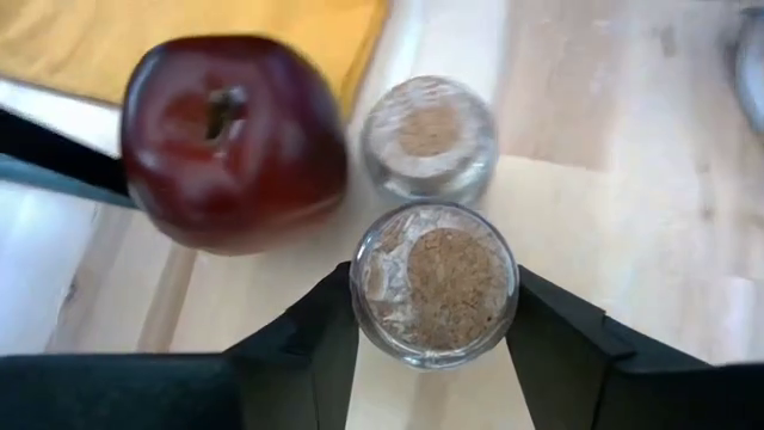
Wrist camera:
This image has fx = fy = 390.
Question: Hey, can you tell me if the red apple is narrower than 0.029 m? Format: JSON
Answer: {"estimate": false}

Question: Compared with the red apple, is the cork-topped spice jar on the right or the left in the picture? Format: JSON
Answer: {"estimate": "right"}

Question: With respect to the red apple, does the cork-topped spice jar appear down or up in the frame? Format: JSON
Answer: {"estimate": "down"}

